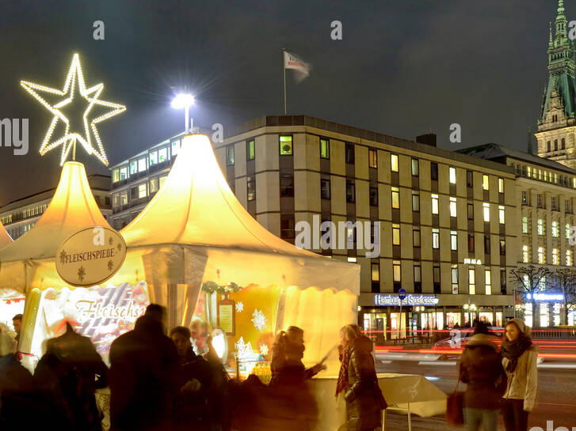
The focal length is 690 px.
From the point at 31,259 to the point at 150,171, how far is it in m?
60.8

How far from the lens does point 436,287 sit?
64.9 metres

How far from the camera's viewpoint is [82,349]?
6648mm

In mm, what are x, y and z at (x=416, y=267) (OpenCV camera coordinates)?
(11894, 4822, 62905)

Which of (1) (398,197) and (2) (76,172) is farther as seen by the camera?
(1) (398,197)

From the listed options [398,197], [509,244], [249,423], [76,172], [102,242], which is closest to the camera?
[249,423]

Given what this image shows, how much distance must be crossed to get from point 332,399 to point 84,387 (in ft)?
10.3

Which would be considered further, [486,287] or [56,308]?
[486,287]

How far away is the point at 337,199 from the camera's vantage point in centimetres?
5817

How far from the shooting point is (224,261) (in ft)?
33.7

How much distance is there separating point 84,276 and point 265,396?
525 cm

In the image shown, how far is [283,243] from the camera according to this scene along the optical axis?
12.7 metres

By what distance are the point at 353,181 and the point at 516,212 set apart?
25.6 m

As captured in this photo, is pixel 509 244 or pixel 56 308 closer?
pixel 56 308

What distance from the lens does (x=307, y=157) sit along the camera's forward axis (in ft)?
185

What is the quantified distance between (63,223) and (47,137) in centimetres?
171

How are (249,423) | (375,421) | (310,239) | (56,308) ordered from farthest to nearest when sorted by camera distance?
1. (310,239)
2. (56,308)
3. (375,421)
4. (249,423)

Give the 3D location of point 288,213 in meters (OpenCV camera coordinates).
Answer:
(0.10, -0.17, 56.20)

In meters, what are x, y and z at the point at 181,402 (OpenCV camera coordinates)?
(-0.92, 1.63, 5.95)

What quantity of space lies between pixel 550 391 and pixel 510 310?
58.6m

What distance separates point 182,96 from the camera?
494 inches

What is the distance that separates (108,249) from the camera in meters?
9.81

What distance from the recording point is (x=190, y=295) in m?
9.98
